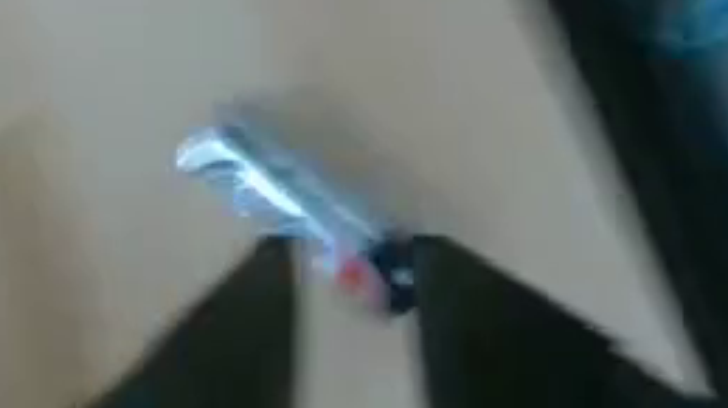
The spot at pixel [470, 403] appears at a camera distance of 8.3 centimetres.
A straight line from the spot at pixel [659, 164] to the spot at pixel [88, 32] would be 12.0 centimetres long.
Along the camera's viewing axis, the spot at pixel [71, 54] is 16.5 centimetres out.
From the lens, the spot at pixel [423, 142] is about 18.3 centimetres away.
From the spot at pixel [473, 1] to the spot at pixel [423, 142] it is 3.2 centimetres.
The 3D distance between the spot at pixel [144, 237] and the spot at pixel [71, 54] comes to 3.7 centimetres.
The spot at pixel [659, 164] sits 19.7 centimetres from the camera.
